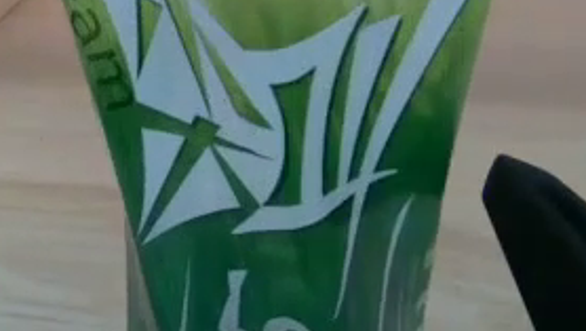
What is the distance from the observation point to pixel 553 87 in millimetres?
329

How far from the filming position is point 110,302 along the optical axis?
199mm

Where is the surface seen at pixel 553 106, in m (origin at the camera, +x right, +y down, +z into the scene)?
(0.108, -0.024, 0.316)

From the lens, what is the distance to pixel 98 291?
20.3 centimetres

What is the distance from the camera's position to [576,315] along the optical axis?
0.341 ft

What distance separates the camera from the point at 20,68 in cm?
32.3

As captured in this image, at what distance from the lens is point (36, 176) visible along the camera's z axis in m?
0.251

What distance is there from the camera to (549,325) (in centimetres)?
11.1

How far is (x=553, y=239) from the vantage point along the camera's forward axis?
11.0cm

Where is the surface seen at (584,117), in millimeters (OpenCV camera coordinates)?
(118, -19, 309)

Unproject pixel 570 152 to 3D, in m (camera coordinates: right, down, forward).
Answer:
(0.105, -0.004, 0.288)

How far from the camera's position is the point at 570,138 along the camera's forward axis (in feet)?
0.972
